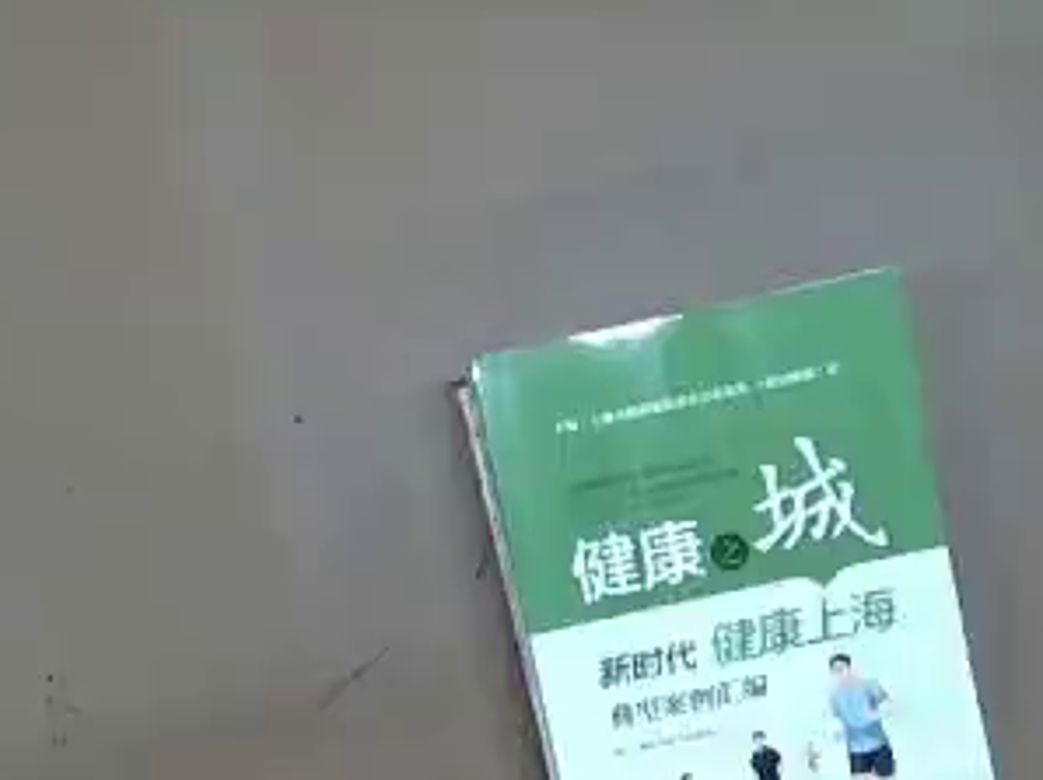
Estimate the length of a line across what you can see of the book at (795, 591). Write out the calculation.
Real span ~ 17.5 cm
Edge pixels: (520, 647), (949, 561)
Apparent span = sqrt((949 - 520)**2 + (647 - 561)**2) = 438 px
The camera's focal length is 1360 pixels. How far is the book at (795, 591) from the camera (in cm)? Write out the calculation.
Distance = focal length * real span / apparent span = 1360 * 17.5 / 438 = 54.3 cm
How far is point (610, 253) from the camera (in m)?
0.578
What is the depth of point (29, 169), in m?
0.577
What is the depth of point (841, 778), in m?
0.547
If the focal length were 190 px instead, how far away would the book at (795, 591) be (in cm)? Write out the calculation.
Distance = focal length * real span / apparent span = 190 * 17.5 / 438 = 7.6 cm
